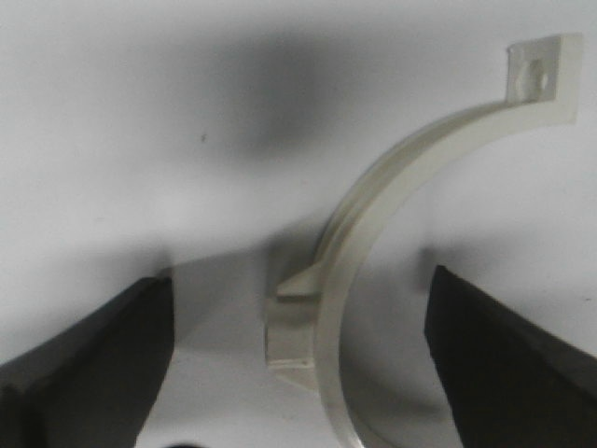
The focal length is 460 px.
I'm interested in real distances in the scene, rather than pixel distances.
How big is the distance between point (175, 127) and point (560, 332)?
0.430ft

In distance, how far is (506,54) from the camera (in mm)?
125

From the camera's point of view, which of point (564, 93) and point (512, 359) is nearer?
point (512, 359)

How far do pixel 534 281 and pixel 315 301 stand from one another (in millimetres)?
70

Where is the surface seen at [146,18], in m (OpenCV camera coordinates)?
(-0.037, -0.045, 0.113)

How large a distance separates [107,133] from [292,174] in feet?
0.158

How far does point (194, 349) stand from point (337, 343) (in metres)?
0.041

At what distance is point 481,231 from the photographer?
135mm

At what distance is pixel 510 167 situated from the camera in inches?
5.22

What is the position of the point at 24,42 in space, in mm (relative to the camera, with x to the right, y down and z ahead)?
(-66, -39, 111)

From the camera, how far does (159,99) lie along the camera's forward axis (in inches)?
4.60

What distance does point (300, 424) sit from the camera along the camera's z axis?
0.449 feet

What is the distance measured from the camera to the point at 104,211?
12.0cm

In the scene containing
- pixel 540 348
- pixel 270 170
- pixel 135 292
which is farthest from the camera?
pixel 270 170

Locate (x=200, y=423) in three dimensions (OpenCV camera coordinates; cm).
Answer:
(-2.9, 6.4, 13.3)

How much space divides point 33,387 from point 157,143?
0.067 metres

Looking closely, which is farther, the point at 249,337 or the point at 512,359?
the point at 249,337

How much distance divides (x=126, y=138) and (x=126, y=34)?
25 millimetres

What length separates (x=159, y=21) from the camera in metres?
0.114

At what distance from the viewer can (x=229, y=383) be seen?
13.2 cm

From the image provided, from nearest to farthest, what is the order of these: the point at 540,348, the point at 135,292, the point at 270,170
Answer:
1. the point at 540,348
2. the point at 135,292
3. the point at 270,170

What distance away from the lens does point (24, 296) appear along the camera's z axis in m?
0.121

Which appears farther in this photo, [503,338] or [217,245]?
[217,245]
